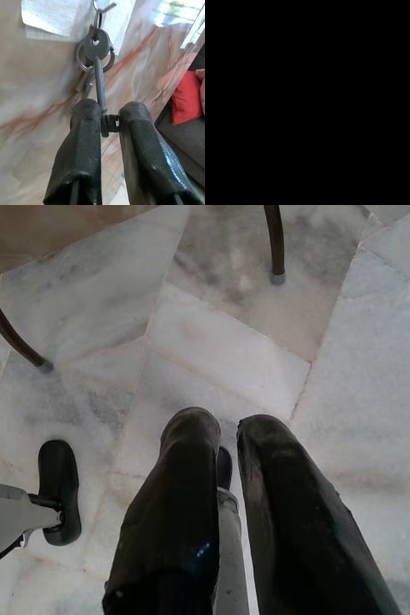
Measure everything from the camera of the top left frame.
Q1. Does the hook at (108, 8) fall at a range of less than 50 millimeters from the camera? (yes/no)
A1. No.

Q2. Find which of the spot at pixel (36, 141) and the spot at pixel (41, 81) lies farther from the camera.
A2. spot at pixel (36, 141)

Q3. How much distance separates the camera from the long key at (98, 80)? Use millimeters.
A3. 116

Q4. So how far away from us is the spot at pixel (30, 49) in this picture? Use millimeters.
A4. 94

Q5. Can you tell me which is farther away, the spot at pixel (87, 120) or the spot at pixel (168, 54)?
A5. spot at pixel (168, 54)

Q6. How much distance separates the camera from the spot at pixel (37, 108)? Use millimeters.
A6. 124

